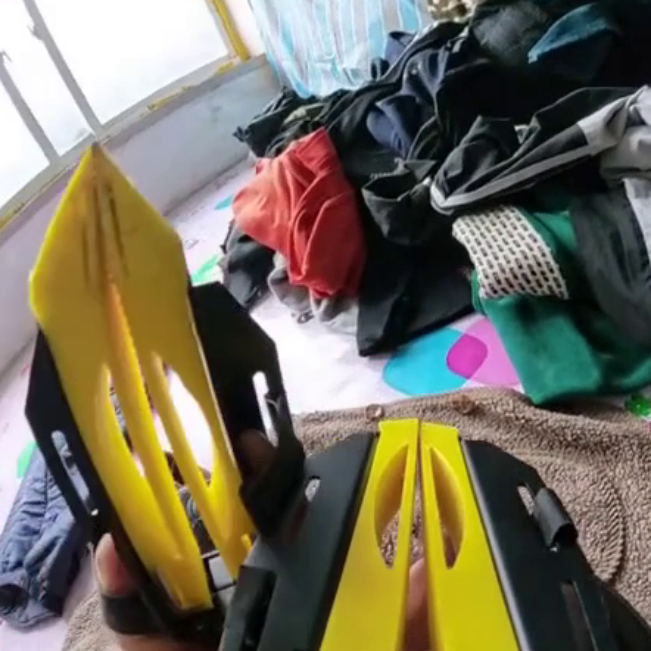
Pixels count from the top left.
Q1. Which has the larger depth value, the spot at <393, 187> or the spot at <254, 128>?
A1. That would be the spot at <254, 128>.

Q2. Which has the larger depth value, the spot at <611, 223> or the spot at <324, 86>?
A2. That would be the spot at <324, 86>.

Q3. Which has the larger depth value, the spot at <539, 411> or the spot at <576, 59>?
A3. That would be the spot at <576, 59>.

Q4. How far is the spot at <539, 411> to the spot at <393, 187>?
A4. It comes to 0.506 m.

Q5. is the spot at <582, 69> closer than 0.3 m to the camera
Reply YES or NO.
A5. NO

